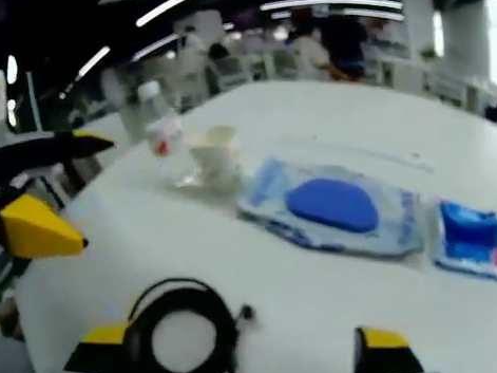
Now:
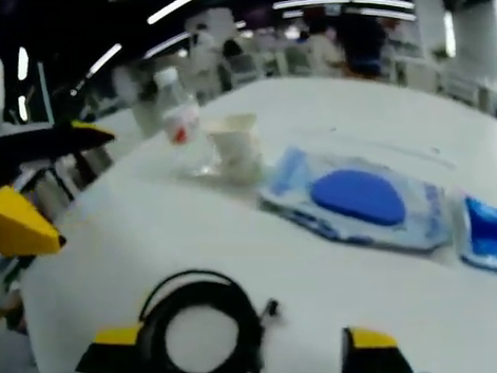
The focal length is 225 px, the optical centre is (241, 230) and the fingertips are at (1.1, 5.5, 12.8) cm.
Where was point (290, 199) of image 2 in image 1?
[267, 209]
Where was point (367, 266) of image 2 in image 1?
[340, 272]
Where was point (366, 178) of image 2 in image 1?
[342, 186]
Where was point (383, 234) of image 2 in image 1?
[355, 241]
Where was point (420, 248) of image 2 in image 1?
[392, 254]
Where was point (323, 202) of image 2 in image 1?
[298, 211]
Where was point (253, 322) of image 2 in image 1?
[229, 325]
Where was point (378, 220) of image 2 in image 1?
[351, 227]
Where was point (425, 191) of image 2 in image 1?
[401, 198]
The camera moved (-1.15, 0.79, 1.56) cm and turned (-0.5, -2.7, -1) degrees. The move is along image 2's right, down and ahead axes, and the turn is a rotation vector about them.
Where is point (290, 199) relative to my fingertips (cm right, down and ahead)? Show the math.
Same point in image 1: (267, 209)
Lens distortion: too large to triangulate
Depth by eye ≈ 24.1 cm
Right of the camera ≈ 5.5 cm
Down from the camera ≈ -3.4 cm
Offset = (right, down, depth) − fingertips = (5.5, -3.4, 24.1) − (1.1, 5.5, 12.8) = (4.4, -8.9, 11.3) cm
Between the fingers? no
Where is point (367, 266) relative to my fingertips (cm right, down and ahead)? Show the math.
Same point in image 1: (340, 272)
Lens distortion: too large to triangulate
Depth by eye ≈ 17.3 cm
Right of the camera ≈ 11.1 cm
Down from the camera ≈ 3.2 cm
Offset = (right, down, depth) − fingertips = (11.1, 3.2, 17.3) − (1.1, 5.5, 12.8) = (10.0, -2.3, 4.5) cm
Between the fingers? no
